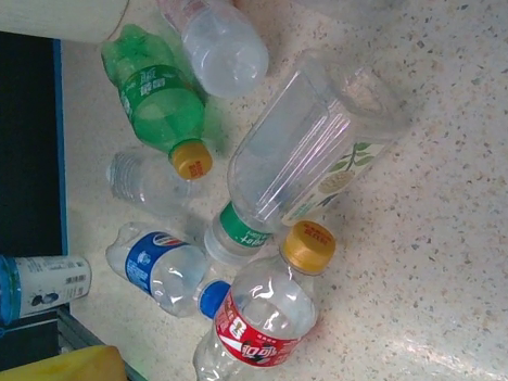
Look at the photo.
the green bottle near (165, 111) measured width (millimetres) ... 56
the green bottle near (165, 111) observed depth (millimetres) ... 341
